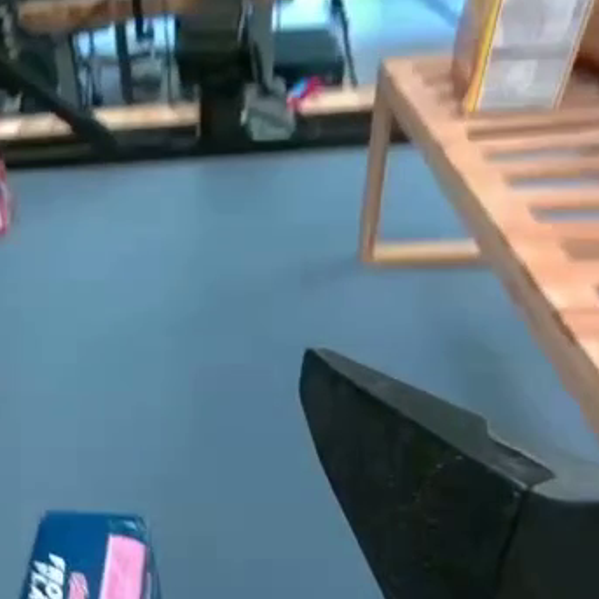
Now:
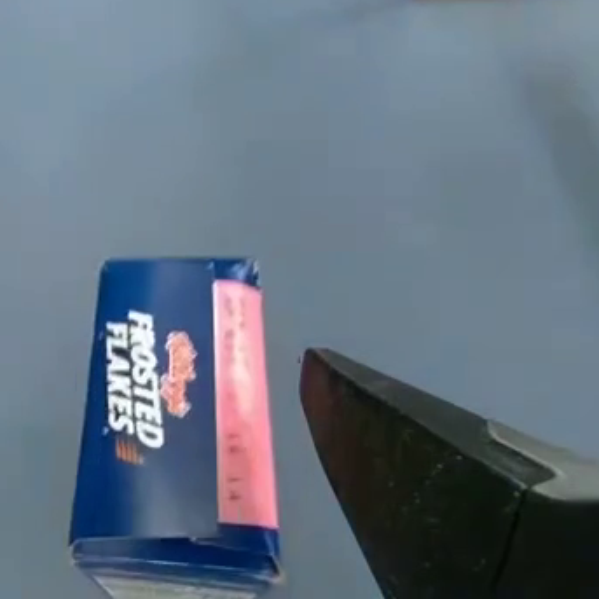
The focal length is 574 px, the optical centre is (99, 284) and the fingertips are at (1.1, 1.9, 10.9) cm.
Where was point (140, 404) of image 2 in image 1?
out of view
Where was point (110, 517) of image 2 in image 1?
out of view
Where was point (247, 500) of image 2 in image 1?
out of view
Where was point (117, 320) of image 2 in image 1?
[42, 560]
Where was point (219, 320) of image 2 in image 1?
[108, 566]
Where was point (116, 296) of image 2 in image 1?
[45, 542]
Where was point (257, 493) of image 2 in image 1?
out of view
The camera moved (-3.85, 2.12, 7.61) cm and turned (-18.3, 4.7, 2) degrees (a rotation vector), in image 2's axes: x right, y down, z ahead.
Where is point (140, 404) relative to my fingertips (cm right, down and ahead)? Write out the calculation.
Same point in image 1: out of view, so can't triangulate
Depth by eye ~ 12.3 cm
Right of the camera = (x - centre x) * depth / focal length = (140 - 99) * 12.3 / 574 = 0.9 cm
Down from the camera = (y - centre y) * depth / focal length = (404 - 284) * 12.3 / 574 = 2.6 cm
From the fingertips = (right, down, depth) - fingertips = (0.9, 2.6, 12.3) - (1.1, 1.9, 10.9) = (-0.2, 0.7, 1.4) cm
Between the fingers? maybe
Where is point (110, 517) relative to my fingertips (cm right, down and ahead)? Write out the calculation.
Same point in image 1: out of view, so can't triangulate
Depth by eye ~ 11.3 cm
Right of the camera = (x - centre x) * depth / focal length = (110 - 99) * 11.3 / 574 = 0.2 cm
Down from the camera = (y - centre y) * depth / focal length = (517 - 284) * 11.3 / 574 = 4.6 cm
From the fingertips = (right, down, depth) - fingertips = (0.2, 4.6, 11.3) - (1.1, 1.9, 10.9) = (-0.9, 2.7, 0.4) cm
Between the fingers? no
